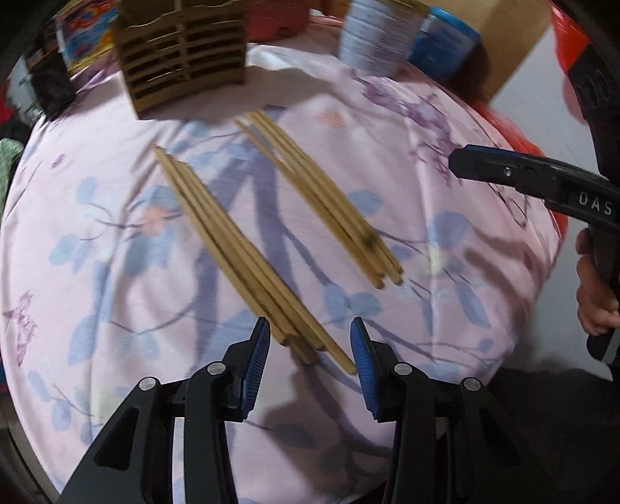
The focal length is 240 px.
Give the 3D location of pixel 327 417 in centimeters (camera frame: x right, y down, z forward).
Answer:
(1.0, 9.9, 13.0)

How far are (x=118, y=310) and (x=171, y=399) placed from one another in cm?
10.4

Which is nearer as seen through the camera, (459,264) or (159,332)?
(159,332)

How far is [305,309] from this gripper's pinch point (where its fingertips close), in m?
0.022

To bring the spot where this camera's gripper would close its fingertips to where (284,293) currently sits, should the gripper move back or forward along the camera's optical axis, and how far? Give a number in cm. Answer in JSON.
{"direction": "forward", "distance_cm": 2.1}

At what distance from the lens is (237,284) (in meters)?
0.148

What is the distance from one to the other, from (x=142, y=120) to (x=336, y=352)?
29.9cm

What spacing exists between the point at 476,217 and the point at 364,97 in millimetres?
209

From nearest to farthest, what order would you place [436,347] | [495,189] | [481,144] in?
1. [436,347]
2. [495,189]
3. [481,144]

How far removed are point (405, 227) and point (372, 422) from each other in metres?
0.156

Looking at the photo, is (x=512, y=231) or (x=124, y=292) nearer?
(x=124, y=292)

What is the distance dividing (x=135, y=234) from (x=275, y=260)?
111 millimetres

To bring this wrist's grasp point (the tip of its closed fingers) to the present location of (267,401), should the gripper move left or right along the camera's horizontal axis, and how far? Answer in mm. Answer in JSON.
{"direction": "left", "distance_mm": 27}

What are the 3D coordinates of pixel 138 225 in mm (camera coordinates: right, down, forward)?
(-132, -29, 145)

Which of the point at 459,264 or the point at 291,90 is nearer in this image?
the point at 459,264

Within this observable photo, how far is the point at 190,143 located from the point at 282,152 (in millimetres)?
89

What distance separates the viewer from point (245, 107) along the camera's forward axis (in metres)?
0.208

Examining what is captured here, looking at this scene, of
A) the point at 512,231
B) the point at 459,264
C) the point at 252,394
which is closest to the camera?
the point at 252,394

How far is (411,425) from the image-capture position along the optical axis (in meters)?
0.051

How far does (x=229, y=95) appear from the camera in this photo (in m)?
0.212

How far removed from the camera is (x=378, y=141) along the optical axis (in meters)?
0.227

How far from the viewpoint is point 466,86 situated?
0.349m

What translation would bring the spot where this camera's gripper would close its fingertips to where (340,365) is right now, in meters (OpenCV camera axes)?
(0.019, 0.031, 0.013)

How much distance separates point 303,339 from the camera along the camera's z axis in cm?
14.5

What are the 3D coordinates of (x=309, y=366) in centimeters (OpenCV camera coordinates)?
(-0.1, 6.5, 14.1)

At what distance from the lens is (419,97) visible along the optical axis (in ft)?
0.906

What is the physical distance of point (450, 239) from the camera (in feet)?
0.656
